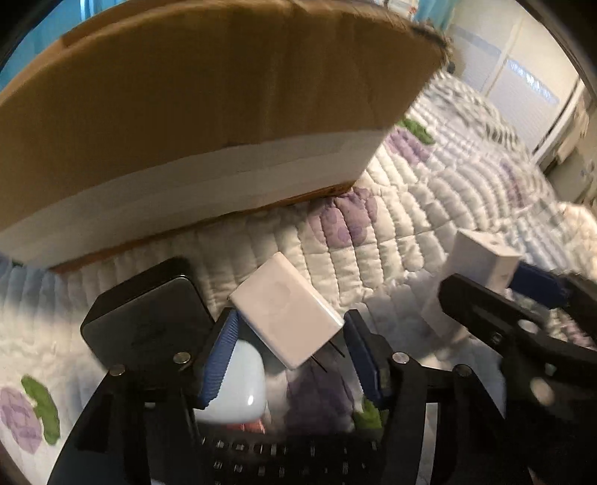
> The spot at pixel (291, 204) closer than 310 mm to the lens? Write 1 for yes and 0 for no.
1
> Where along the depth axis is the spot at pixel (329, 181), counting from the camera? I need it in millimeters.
109 mm.
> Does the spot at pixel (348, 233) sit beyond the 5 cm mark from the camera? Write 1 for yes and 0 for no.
1
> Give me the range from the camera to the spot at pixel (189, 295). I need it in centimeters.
10 cm.
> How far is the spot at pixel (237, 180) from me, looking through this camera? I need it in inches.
3 in.
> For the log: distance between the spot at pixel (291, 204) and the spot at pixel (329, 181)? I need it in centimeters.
3 cm.
